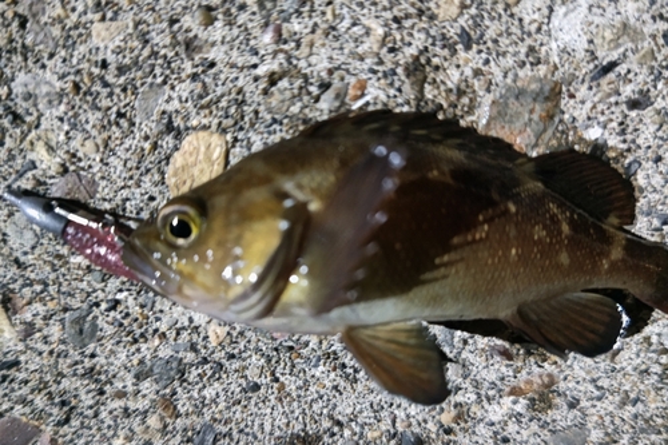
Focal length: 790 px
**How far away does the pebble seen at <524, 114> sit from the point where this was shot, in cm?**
About 20.0 cm.

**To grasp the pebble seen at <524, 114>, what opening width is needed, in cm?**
About 2.0 cm.

